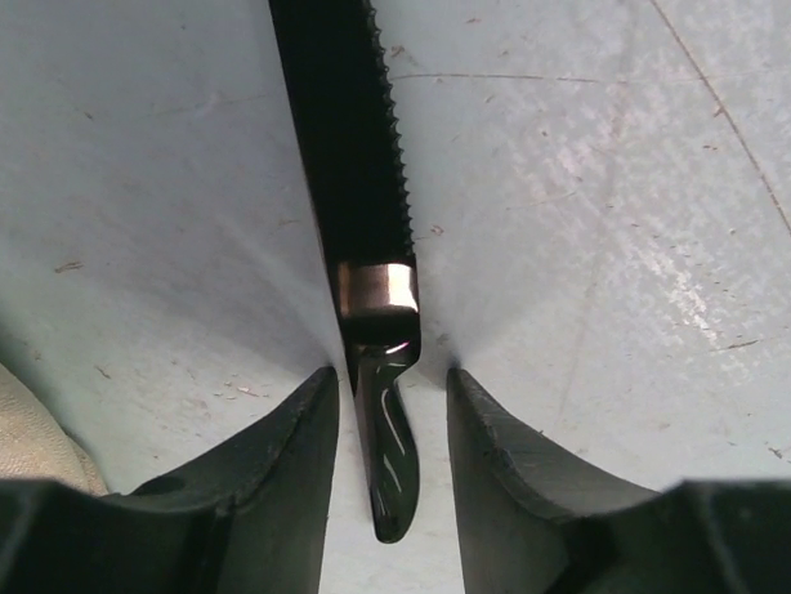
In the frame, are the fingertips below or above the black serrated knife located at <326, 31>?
Below.

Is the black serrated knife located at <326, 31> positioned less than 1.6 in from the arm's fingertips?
No.

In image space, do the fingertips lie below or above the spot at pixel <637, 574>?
Above.

